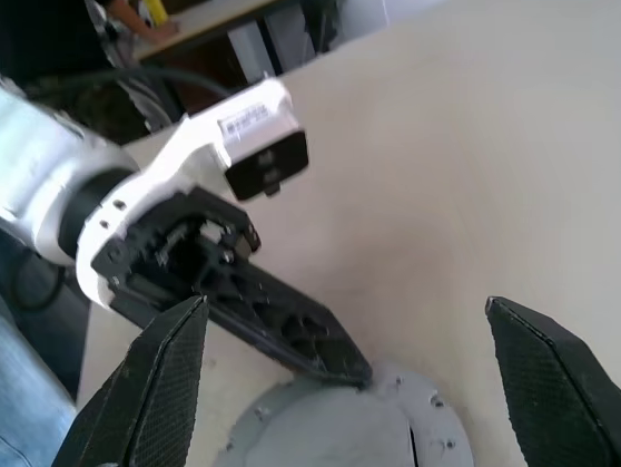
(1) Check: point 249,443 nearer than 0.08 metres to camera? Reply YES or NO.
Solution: NO
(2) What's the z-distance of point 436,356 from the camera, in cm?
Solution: 21 centimetres
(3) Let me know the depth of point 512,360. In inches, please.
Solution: 4 inches
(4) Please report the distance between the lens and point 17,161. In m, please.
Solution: 0.18 metres
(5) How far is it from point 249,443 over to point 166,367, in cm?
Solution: 13 centimetres
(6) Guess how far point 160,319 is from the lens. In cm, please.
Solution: 9 centimetres
